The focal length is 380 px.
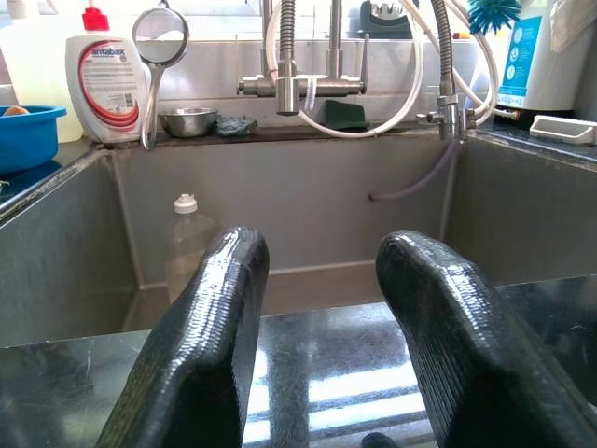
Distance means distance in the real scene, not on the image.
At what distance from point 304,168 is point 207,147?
14.2 cm

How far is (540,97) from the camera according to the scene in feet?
1.69

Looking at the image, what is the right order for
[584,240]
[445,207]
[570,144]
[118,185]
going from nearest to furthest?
[584,240], [570,144], [118,185], [445,207]

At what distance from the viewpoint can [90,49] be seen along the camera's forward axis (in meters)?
0.46

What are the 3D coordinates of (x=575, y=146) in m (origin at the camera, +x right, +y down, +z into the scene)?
(0.320, -0.089, 0.440)

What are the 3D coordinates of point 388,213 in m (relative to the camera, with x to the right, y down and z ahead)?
(0.141, -0.014, 0.615)

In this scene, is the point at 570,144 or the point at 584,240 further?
the point at 570,144

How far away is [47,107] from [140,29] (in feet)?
0.55

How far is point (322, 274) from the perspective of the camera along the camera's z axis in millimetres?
619

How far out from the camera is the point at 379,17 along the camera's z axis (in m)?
0.60

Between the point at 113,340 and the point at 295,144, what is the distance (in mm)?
447

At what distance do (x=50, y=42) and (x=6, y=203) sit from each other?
281 mm

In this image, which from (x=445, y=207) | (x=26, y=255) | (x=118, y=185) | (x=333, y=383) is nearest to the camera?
(x=333, y=383)

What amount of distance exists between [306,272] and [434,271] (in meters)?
0.56

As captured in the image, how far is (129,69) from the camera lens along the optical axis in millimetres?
479

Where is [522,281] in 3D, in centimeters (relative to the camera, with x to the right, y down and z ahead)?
(27.6, 7.4, 46.8)

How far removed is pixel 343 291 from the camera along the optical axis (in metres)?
0.58

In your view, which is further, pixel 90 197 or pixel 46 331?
pixel 90 197

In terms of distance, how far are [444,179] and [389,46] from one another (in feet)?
0.74

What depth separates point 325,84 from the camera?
53.4 cm

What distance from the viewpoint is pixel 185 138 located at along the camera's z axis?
0.52 meters

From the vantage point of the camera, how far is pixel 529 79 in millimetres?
520

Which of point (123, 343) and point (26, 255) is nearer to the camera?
point (123, 343)
